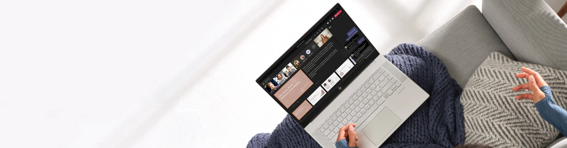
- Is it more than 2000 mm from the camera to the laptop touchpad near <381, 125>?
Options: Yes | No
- No
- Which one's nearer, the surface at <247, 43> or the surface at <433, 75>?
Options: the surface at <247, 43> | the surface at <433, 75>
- the surface at <433, 75>
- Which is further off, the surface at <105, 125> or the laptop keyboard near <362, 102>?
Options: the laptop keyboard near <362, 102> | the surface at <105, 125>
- the surface at <105, 125>
